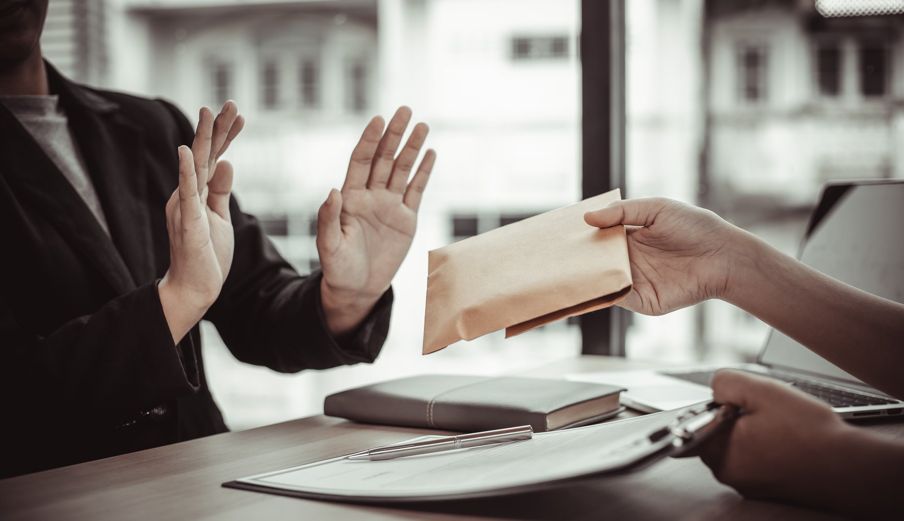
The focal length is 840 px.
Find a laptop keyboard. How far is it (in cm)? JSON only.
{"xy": [800, 384], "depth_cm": 70.0}
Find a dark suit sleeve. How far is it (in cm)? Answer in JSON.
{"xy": [282, 304], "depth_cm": 78.2}
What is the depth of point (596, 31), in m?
1.002
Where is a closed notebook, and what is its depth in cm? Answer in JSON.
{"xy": [475, 402], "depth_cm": 59.4}
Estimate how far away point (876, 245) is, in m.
0.764
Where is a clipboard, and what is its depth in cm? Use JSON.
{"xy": [501, 463], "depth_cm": 45.9}
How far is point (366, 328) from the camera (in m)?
0.743
